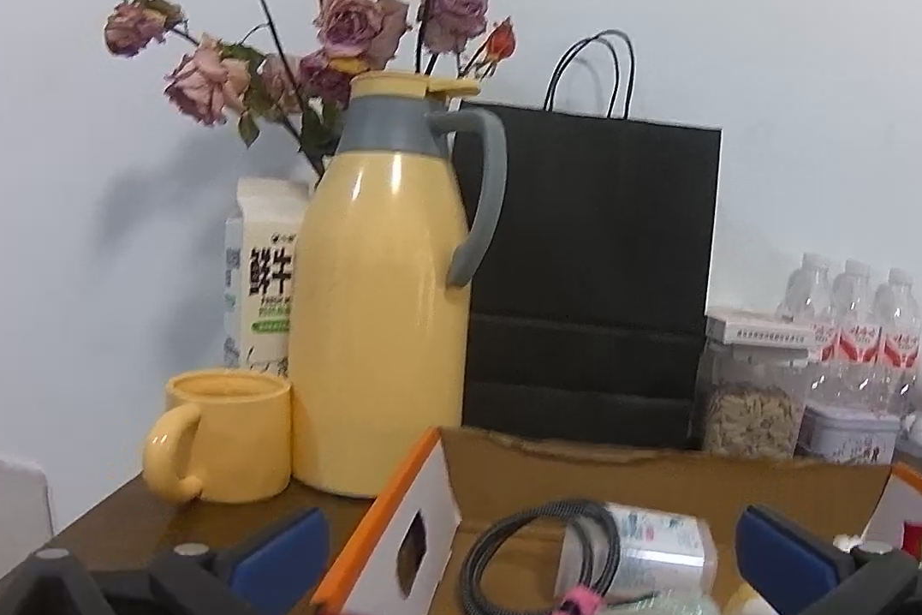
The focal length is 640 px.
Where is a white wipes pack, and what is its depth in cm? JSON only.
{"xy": [663, 544], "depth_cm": 32.5}
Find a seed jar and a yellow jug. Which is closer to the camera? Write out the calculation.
Seed jar: at (753, 411), depth ≈ 60.1 cm
Yellow jug: at (381, 312), depth ≈ 43.6 cm
Compare the depths: 43.6 < 60.1
Answer: yellow jug
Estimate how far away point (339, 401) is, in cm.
44.1
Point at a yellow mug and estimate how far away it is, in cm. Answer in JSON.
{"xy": [231, 437], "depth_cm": 40.0}
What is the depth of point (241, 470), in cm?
40.8
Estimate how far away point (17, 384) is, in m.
0.674
